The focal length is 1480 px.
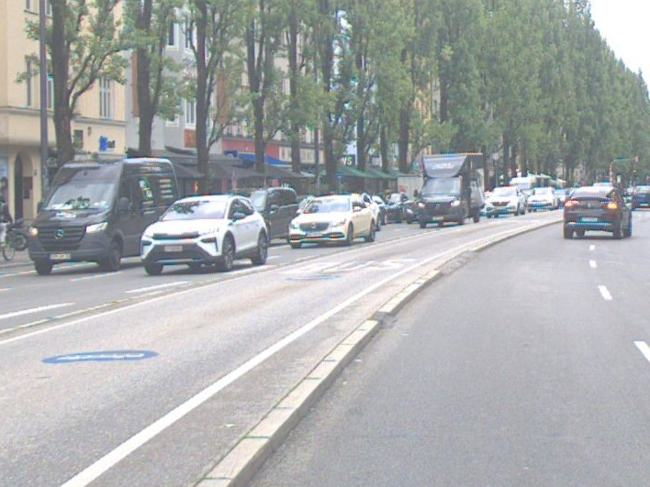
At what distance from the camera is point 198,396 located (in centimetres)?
1074

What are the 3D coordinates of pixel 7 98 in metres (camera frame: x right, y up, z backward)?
(-12.31, 5.45, -59.92)

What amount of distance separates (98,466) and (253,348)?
6162 millimetres

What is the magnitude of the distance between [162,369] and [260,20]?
64.7m

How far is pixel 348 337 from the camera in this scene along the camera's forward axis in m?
14.5

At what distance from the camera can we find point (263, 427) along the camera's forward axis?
9112 millimetres

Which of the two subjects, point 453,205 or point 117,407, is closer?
point 117,407

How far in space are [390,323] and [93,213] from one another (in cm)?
2039

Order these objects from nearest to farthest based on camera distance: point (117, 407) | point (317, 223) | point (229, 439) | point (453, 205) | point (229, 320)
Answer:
point (229, 439), point (117, 407), point (229, 320), point (317, 223), point (453, 205)

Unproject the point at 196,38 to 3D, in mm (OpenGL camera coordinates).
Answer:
(-6814, 10466, -80632)

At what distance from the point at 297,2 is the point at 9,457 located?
64.9m

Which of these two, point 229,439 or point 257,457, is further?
point 229,439

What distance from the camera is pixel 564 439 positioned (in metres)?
9.08

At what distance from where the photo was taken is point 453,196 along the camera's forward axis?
6587cm

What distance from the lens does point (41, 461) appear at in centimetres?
826

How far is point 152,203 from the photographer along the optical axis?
3848 centimetres

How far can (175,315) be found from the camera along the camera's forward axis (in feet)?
60.9

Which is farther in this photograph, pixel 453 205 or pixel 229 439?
pixel 453 205

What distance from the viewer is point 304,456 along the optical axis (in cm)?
874

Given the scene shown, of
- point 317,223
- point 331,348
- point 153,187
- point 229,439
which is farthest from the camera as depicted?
point 317,223

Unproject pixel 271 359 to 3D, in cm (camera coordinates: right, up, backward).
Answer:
(-45, -95, -1286)

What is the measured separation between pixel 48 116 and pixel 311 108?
80.1 feet

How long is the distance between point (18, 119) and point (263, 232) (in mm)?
27380
